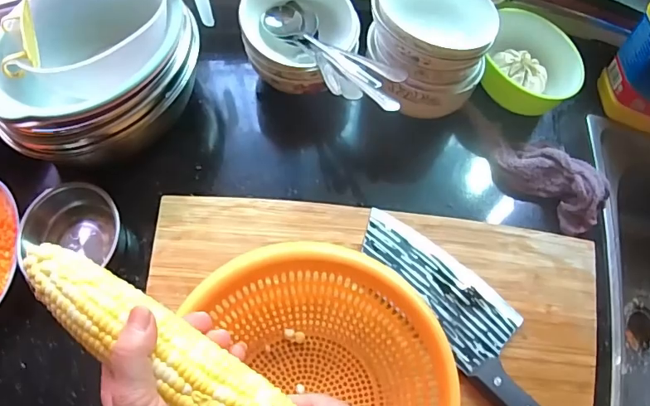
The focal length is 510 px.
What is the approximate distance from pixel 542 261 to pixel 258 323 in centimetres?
28.4

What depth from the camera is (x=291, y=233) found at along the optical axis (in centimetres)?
46.9

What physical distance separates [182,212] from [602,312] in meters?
0.45

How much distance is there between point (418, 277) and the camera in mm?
452

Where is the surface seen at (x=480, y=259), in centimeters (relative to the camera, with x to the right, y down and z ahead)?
(14.9, 4.8, 46.9)

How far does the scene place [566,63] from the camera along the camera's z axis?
1.690 feet

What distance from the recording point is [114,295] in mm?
273

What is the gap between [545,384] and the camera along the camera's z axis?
0.43 meters

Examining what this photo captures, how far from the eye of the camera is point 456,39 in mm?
424

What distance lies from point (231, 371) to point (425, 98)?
320 millimetres

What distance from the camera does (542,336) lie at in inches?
17.39

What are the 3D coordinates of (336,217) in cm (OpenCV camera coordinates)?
(1.0, 1.3, 47.5)

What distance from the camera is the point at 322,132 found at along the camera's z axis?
60.9 cm

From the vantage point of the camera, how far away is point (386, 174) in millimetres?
622

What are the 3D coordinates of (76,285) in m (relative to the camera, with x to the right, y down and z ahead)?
(-0.144, 0.044, 0.268)
